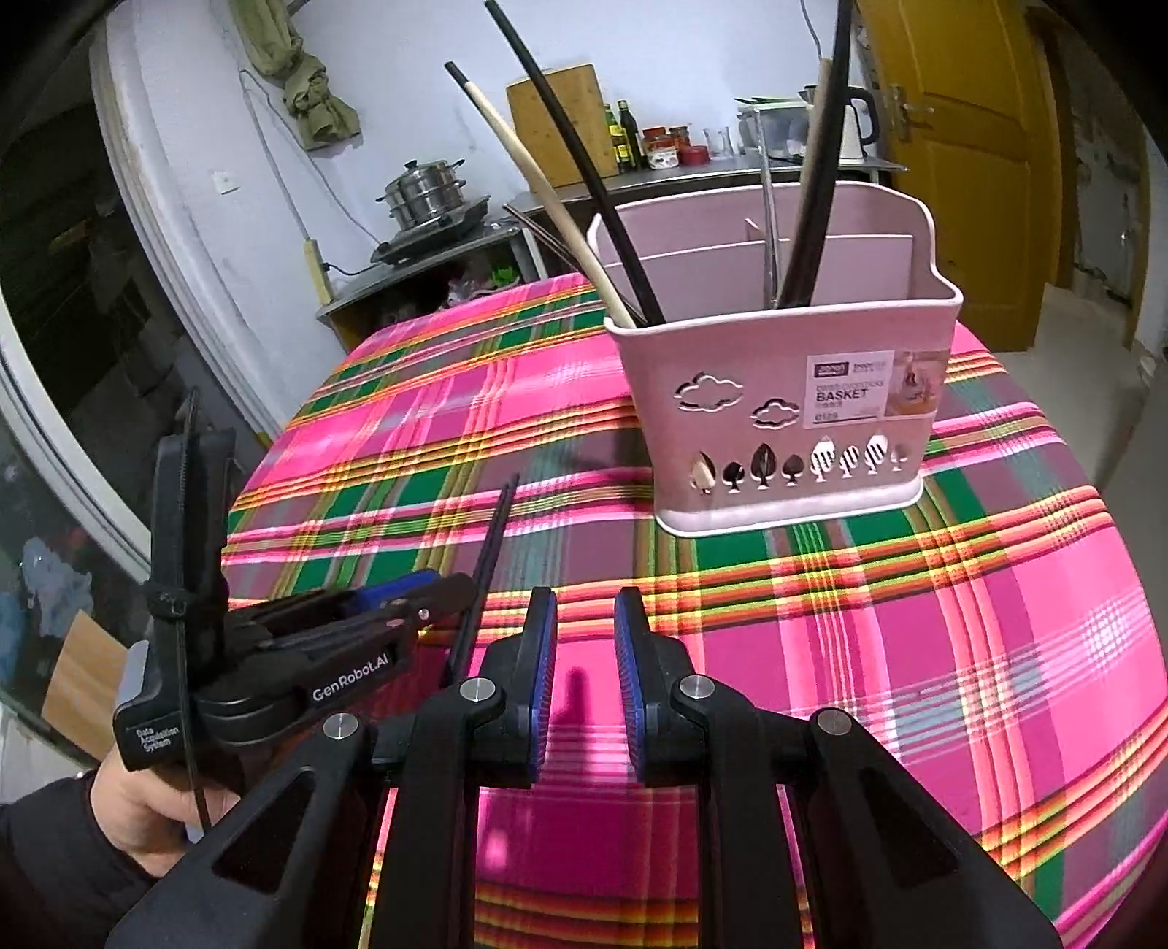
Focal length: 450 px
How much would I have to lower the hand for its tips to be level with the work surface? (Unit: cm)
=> 6.4 cm
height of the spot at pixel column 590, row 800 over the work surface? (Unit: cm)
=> 0.0 cm
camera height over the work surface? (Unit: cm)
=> 17.7 cm
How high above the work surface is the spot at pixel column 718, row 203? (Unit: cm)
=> 12.8 cm
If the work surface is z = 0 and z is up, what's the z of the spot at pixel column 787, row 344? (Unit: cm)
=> 9.5 cm
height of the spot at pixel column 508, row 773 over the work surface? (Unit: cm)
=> 10.3 cm
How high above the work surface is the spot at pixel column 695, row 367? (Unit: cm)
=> 8.9 cm
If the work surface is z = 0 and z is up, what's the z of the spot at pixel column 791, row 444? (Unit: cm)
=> 4.6 cm
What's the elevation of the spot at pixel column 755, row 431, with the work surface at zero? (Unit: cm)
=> 5.5 cm
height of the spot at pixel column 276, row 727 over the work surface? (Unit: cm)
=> 8.9 cm
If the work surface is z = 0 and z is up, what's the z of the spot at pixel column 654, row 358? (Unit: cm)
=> 9.6 cm
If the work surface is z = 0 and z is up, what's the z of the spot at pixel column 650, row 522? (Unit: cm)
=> 0.0 cm
